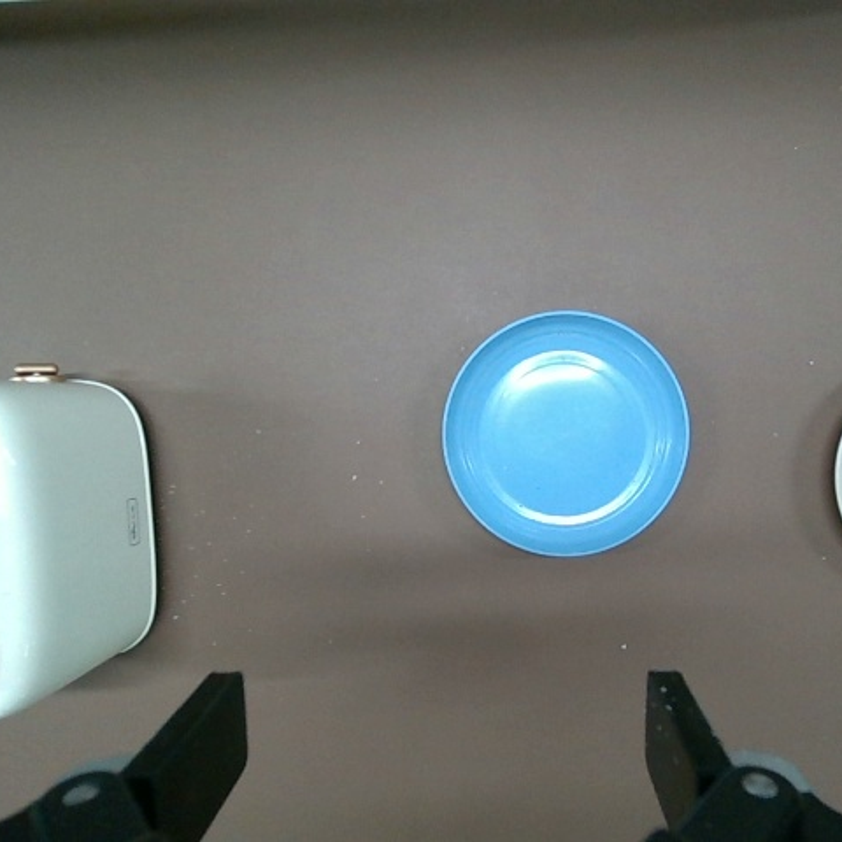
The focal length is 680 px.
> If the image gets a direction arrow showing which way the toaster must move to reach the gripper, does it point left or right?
right
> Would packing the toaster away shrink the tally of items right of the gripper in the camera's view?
no
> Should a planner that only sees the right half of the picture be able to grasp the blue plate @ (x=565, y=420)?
yes
